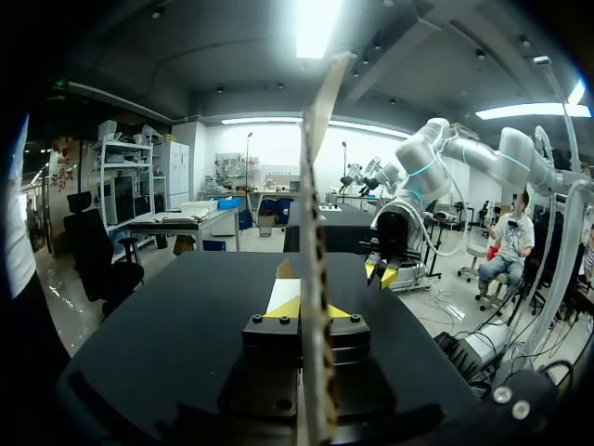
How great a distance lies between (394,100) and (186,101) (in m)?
4.925

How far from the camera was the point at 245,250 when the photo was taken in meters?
2.866

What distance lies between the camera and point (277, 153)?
4.501 metres

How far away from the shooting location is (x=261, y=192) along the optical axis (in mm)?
4220

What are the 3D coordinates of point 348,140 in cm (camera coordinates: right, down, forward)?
(107.3, -223.1, 447.6)

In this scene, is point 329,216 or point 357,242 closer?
point 357,242

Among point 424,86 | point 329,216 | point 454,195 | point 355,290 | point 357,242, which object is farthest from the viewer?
point 454,195

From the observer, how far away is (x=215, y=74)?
8.865 feet

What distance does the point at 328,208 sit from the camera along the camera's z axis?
1836 mm

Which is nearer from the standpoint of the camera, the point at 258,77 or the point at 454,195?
the point at 258,77

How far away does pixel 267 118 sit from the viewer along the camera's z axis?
3939 millimetres

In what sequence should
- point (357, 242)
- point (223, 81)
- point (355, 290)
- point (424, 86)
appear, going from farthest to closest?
point (223, 81) → point (424, 86) → point (357, 242) → point (355, 290)

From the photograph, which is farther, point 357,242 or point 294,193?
point 294,193

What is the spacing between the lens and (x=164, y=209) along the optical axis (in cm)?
295.4

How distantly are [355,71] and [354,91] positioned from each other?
51.1 cm

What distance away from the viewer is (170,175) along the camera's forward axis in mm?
2916

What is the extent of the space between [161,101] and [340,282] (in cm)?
415.0

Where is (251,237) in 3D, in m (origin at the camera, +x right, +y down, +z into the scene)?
(-1.001, 0.142, 3.490)

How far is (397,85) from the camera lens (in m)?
2.959

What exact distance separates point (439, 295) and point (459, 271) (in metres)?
0.690

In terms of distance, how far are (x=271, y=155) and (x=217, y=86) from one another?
224.4 cm

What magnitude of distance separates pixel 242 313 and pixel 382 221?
34.8 cm

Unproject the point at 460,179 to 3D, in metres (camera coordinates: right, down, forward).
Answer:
(4.397, -1.415, 4.128)
